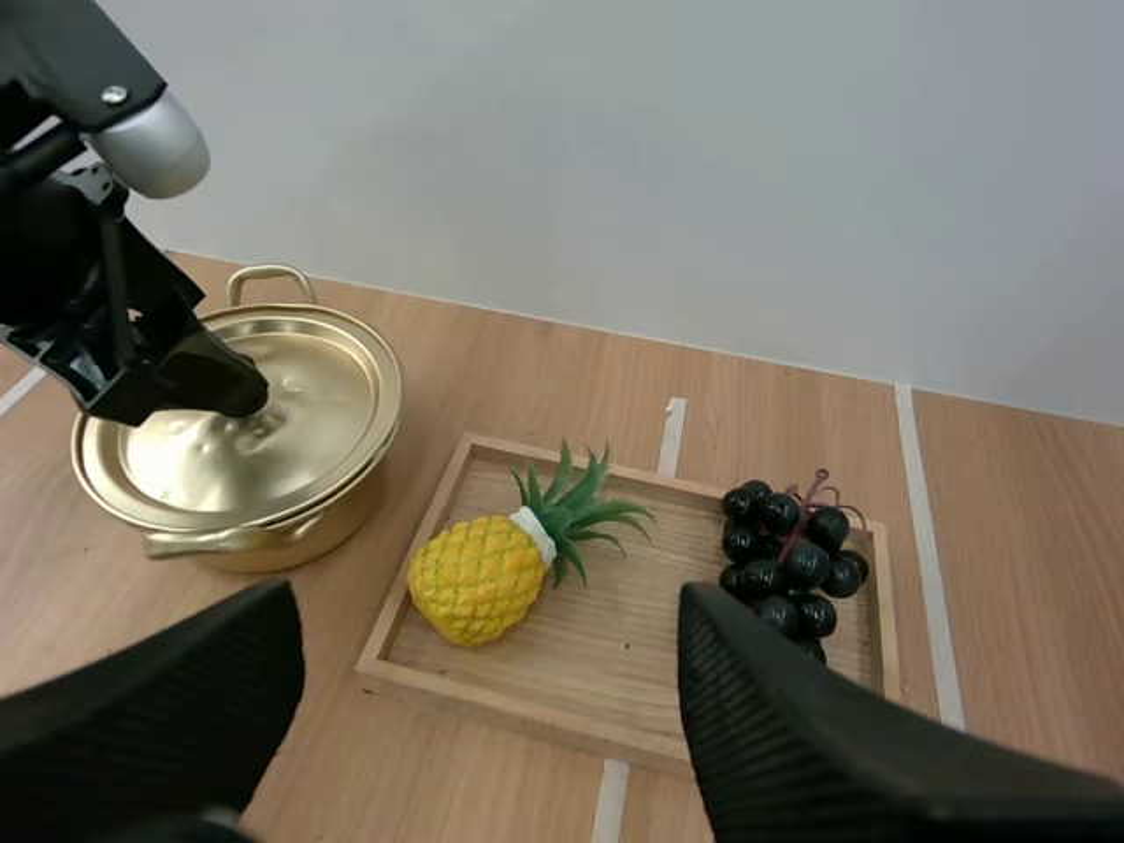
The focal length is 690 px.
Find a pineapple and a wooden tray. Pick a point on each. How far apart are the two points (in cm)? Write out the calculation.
Pineapple: at (478, 575), depth ≈ 31.9 cm
Wooden tray: at (580, 677), depth ≈ 34.7 cm
Offset across the image ≈ 7.5 cm
Depth offset = 34.7 - 31.9 = 2.8 cm
Distance = √(offset across the image² + depth offset²) = √(7.5² + 2.8²) = 8.0 cm
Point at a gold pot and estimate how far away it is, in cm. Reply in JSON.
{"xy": [259, 492], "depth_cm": 33.6}
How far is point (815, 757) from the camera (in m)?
0.066
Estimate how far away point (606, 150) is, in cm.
42.9
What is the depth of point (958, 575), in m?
0.404
